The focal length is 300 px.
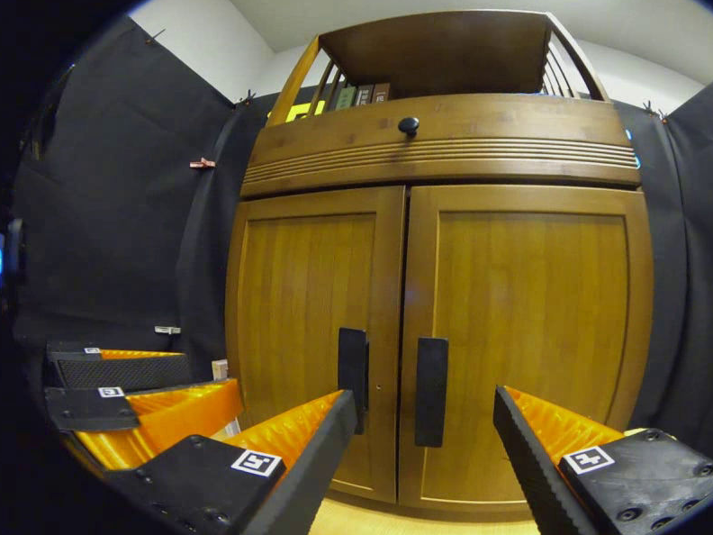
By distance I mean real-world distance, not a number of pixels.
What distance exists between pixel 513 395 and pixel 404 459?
254 millimetres

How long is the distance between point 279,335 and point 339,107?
2.068 feet

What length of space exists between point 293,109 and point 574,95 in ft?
3.229

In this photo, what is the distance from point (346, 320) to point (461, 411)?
175 mm

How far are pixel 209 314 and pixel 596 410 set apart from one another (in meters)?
1.118

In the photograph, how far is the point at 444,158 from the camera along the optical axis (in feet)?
0.982

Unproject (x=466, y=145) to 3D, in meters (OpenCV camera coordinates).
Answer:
(0.122, -0.163, 0.290)

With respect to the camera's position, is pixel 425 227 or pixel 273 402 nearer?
pixel 425 227

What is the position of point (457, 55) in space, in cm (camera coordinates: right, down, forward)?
(21.8, -62.7, 51.9)

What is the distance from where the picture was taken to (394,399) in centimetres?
29.5

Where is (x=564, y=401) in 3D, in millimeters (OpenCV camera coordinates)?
(206, 164, 211)

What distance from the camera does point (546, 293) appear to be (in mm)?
237

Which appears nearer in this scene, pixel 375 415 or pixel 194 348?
pixel 375 415

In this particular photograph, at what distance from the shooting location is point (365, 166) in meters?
0.341

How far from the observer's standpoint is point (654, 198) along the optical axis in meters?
0.532

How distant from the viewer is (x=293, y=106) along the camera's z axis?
3.206 ft

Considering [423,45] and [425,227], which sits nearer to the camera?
[425,227]

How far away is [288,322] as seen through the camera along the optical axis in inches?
14.29

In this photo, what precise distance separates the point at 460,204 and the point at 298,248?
20.8 cm

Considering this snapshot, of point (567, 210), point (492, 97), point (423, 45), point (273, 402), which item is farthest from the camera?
point (423, 45)

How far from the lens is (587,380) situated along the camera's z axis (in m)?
0.203

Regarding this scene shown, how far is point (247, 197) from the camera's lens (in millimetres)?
421

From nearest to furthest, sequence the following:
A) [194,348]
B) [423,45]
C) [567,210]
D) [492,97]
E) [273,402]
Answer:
1. [567,210]
2. [492,97]
3. [273,402]
4. [423,45]
5. [194,348]
